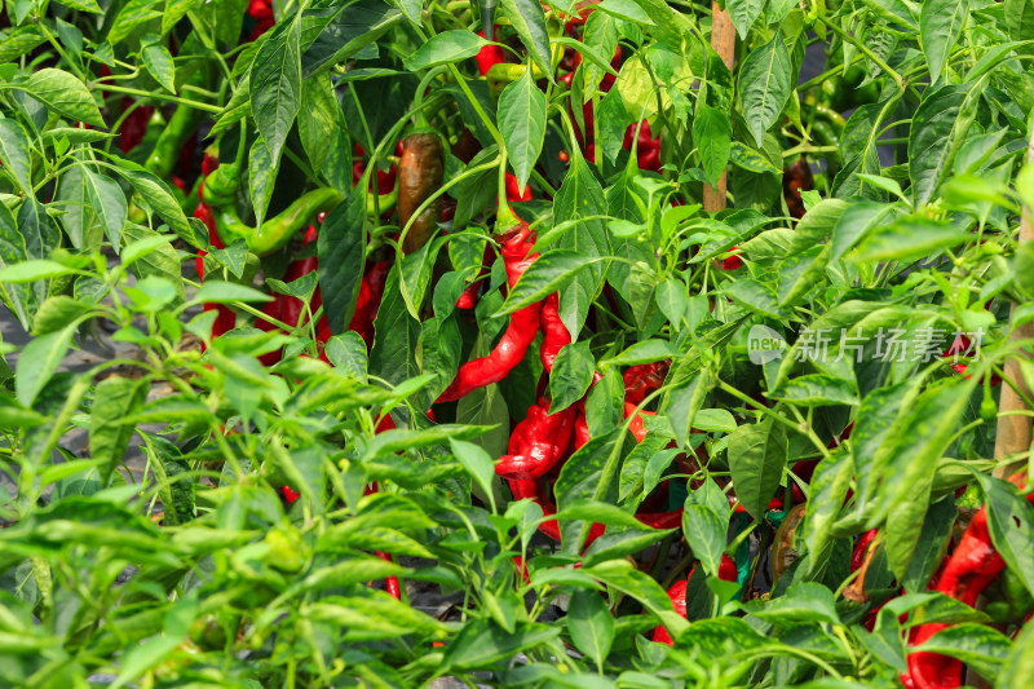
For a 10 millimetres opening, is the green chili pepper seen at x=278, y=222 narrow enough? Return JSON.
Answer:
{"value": false}
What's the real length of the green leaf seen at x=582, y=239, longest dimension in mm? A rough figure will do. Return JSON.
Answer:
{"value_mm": 107}
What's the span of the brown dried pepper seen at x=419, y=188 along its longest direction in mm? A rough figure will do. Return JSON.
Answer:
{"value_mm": 81}
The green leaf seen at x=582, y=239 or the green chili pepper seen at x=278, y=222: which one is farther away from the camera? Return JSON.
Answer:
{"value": "green chili pepper"}
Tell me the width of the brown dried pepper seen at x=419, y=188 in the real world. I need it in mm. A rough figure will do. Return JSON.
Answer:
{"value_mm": 28}
